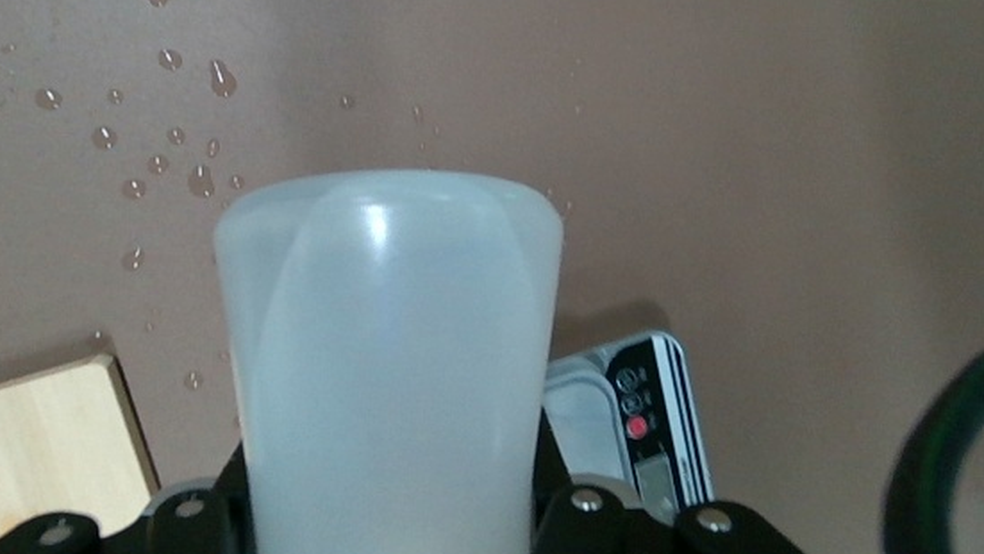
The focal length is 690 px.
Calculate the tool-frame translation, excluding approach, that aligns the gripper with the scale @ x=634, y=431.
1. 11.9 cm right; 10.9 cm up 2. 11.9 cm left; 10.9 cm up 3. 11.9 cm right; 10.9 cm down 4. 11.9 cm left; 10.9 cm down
3
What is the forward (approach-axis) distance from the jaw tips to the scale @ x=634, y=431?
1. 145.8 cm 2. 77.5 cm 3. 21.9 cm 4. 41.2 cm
3
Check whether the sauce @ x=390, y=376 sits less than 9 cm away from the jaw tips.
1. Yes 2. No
1
